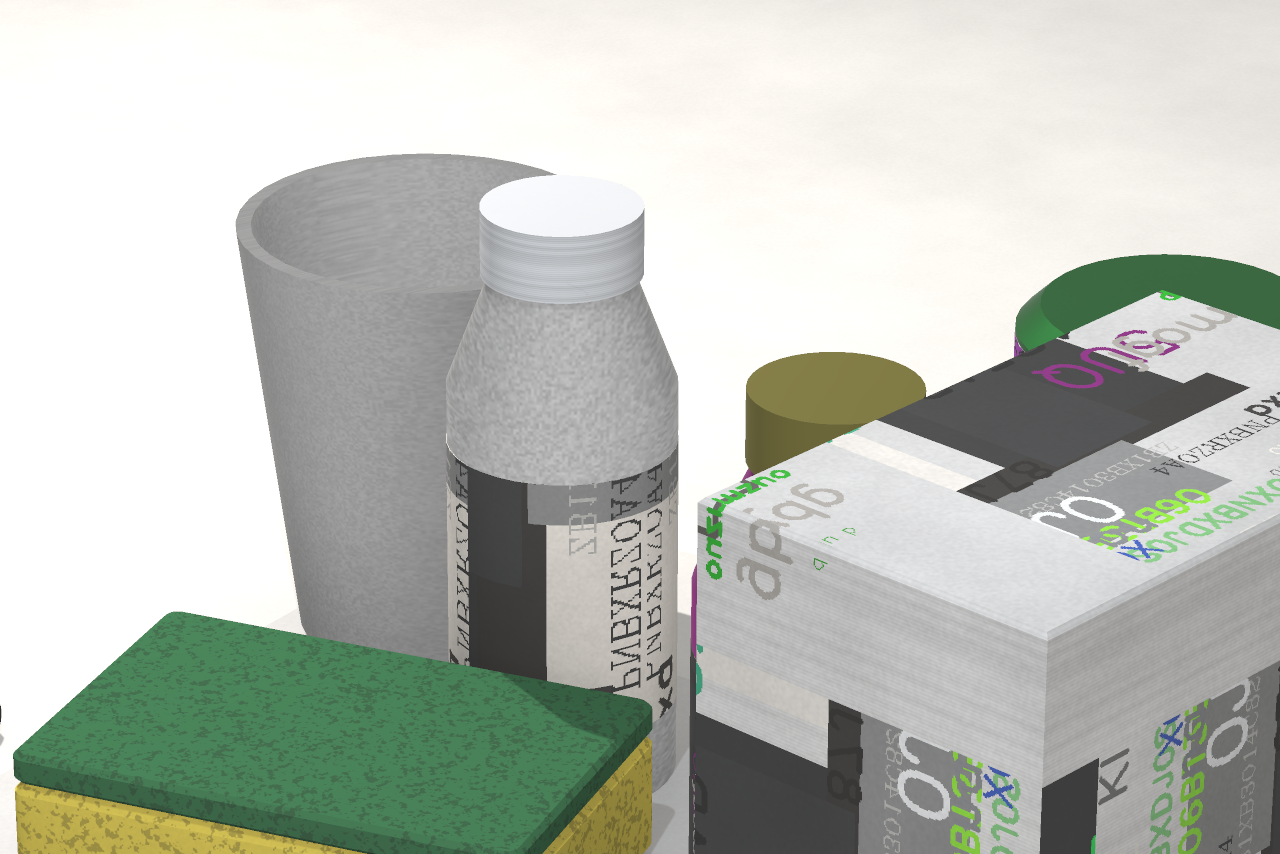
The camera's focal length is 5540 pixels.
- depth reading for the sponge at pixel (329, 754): 99 centimetres
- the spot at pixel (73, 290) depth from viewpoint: 126 centimetres
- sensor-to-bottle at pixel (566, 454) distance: 100 centimetres
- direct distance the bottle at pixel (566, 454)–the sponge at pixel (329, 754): 7 centimetres
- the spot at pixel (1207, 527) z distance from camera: 76 centimetres
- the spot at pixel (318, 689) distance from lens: 101 centimetres
